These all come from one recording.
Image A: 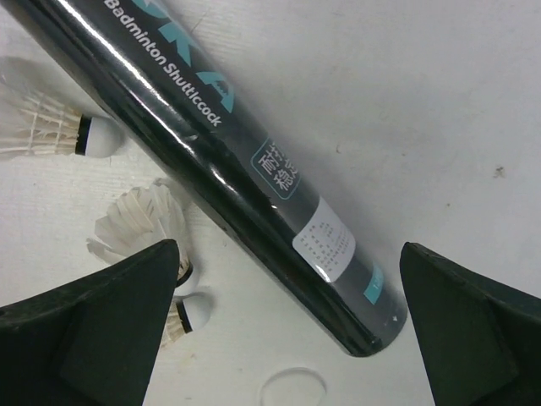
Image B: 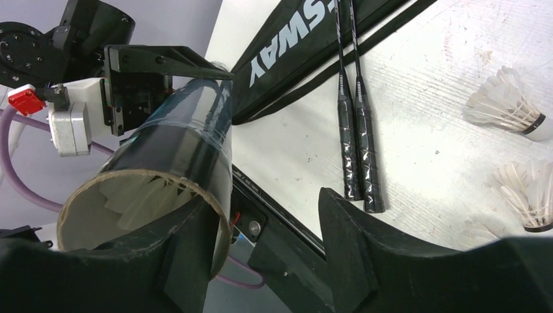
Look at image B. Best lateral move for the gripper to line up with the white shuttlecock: right.
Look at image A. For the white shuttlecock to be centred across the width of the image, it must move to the right.
